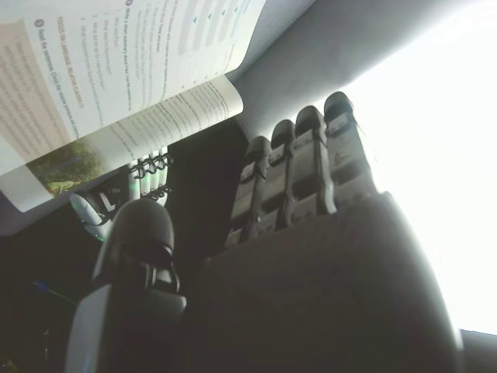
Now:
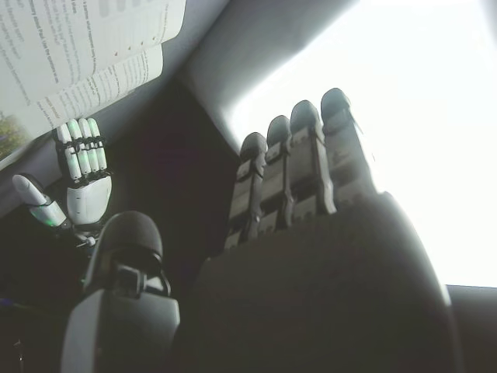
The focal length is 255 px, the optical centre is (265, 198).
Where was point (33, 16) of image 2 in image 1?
[123, 55]
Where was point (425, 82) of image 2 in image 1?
[475, 124]
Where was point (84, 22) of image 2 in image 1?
[163, 60]
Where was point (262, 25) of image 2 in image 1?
[310, 58]
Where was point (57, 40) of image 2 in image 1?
[138, 75]
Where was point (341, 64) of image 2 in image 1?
[387, 100]
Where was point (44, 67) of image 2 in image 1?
[122, 97]
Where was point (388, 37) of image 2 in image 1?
[439, 78]
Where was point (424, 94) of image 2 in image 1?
[473, 135]
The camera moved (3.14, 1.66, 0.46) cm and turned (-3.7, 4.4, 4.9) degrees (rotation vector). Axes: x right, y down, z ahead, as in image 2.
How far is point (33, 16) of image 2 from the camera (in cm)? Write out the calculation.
Same point in image 1: (123, 55)
Lens distortion: too large to triangulate
Estimated depth ≈ 17.1 cm
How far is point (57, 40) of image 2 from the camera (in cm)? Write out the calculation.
Same point in image 1: (138, 75)
Lens distortion: too large to triangulate
Estimated depth ≈ 20.0 cm
